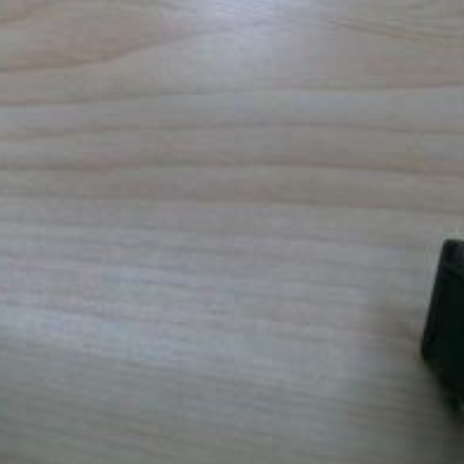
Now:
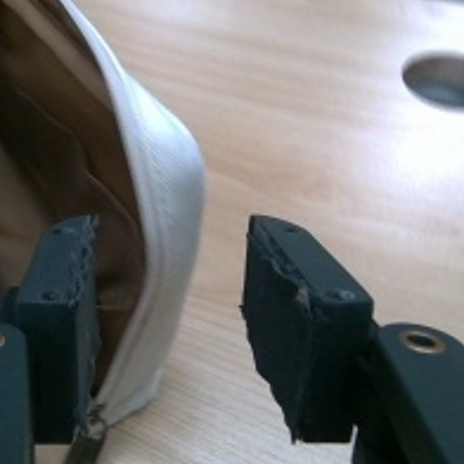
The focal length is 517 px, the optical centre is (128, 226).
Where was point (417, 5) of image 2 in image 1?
out of view
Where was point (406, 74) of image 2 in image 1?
out of view
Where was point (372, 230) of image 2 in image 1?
out of view
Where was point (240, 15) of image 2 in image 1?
out of view
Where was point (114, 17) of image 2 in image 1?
out of view
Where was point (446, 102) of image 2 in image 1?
out of view
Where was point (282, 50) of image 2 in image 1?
out of view
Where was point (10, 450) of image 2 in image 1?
on the gripper
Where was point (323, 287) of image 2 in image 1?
on the gripper
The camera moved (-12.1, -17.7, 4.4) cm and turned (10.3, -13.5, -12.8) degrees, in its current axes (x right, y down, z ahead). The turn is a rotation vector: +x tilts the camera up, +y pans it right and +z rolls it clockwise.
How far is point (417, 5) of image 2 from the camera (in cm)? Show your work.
Match in image 1: out of view, so can't triangulate
Depth ≈ 31.9 cm
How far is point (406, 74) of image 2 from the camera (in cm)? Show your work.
Match in image 1: out of view, so can't triangulate
Depth ≈ 28.4 cm
